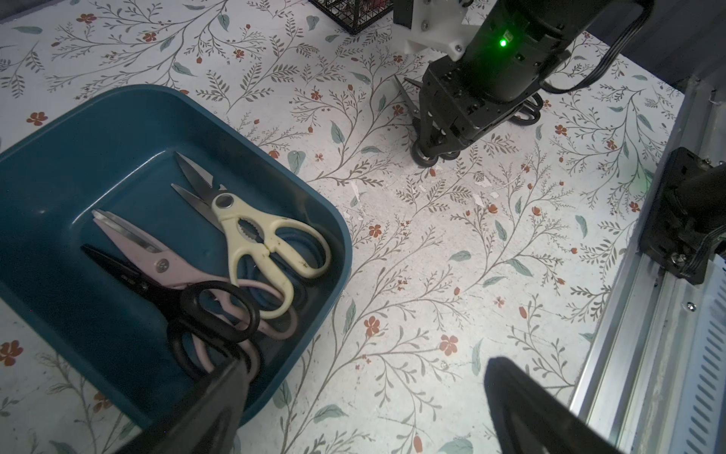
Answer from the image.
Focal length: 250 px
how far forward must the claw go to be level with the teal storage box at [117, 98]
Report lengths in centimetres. Around 16.8 cm forward.
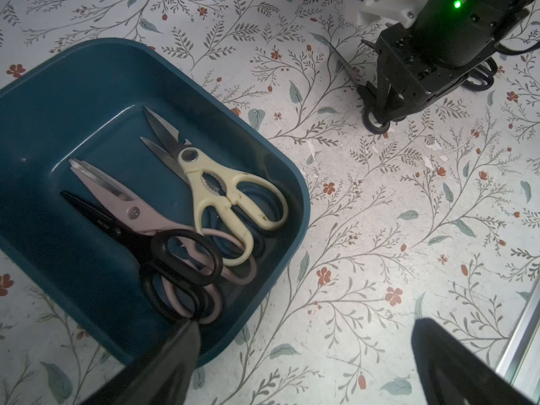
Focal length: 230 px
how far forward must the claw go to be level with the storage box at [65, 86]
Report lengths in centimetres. Around 15.4 cm forward.
